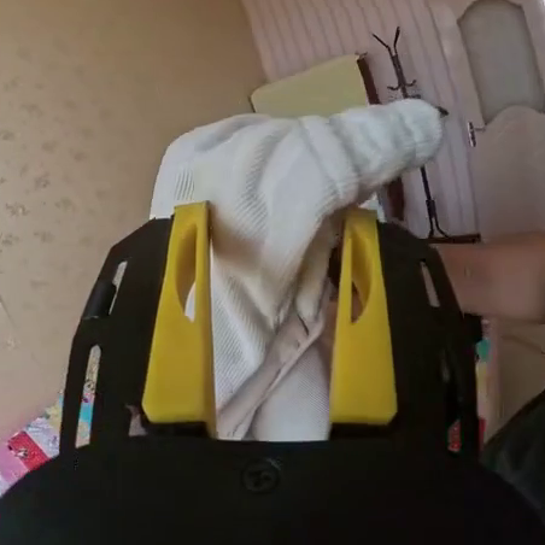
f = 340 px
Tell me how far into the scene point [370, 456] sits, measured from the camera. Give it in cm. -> 5.4 cm
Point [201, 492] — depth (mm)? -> 50 mm
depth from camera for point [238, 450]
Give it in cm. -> 5.6 cm
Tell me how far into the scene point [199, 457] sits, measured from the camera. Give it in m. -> 0.054 m
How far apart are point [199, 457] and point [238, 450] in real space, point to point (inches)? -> 0.3 in
